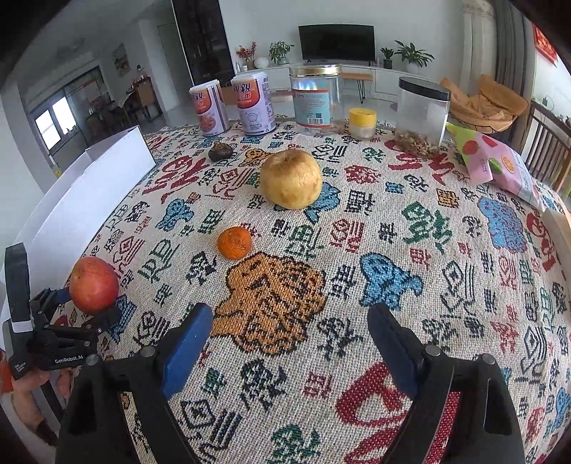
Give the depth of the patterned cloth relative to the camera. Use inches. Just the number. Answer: 5.3
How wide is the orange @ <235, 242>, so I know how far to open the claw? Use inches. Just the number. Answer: 1.3
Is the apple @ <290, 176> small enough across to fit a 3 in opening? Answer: yes
